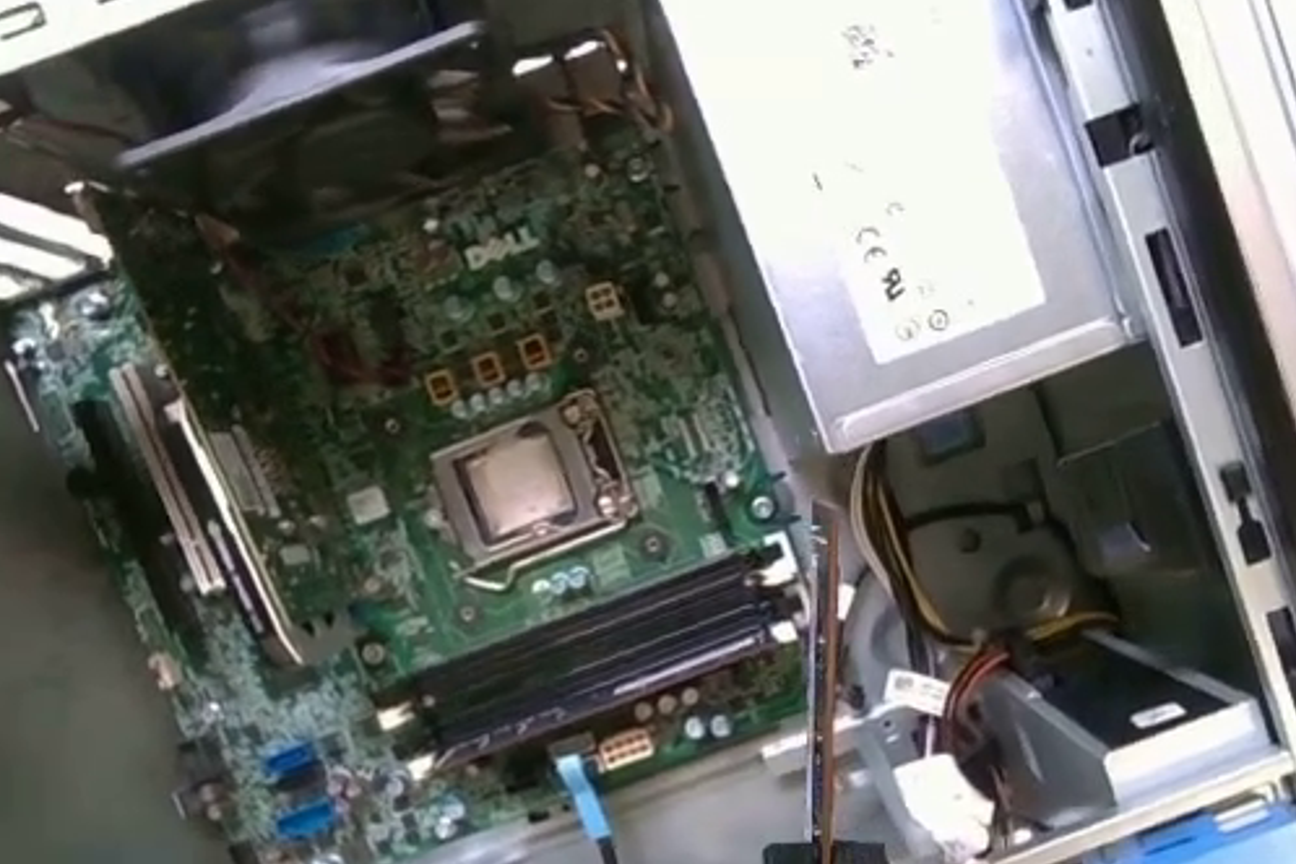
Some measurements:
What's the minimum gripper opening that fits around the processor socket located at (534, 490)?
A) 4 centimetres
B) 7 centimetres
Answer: B) 7 centimetres
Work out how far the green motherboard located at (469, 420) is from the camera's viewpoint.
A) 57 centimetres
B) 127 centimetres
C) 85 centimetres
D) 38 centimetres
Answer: D) 38 centimetres
